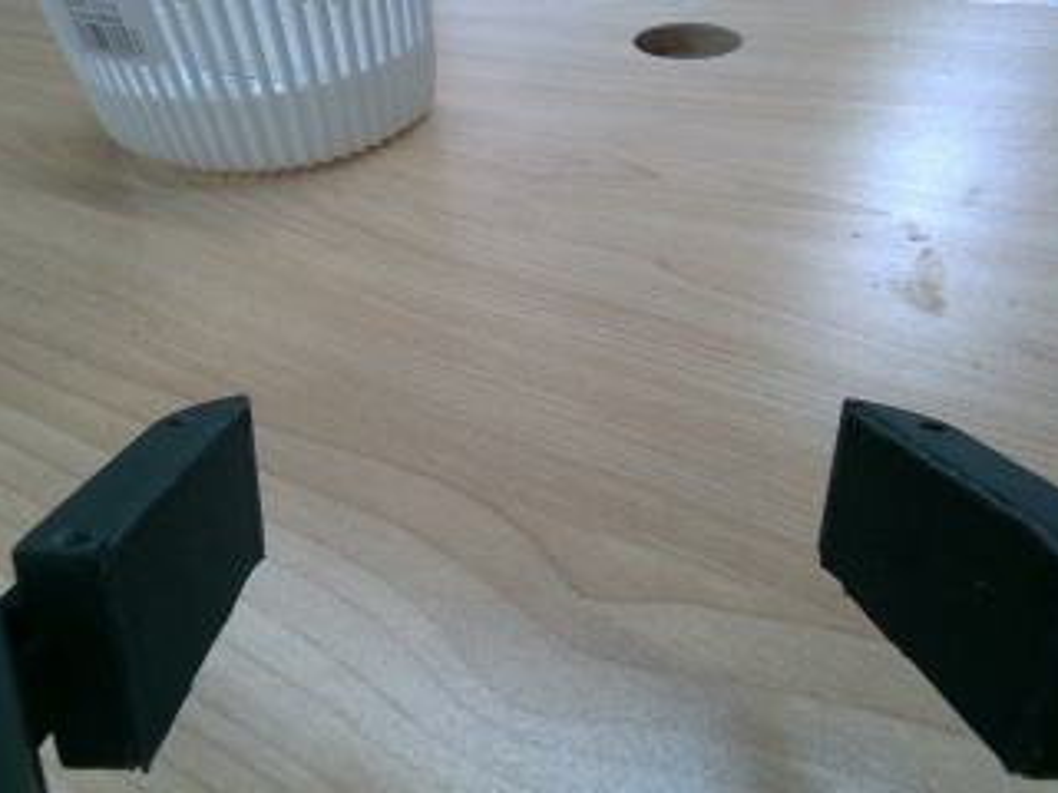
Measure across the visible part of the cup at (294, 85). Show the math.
Physical size ≈ 13.0 cm
Edge pixels: (84, 85), (431, 85)
Size in the image = 431 − 84 = 347 px
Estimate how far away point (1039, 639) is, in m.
0.066
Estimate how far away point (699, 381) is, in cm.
17.6
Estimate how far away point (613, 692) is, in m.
0.124
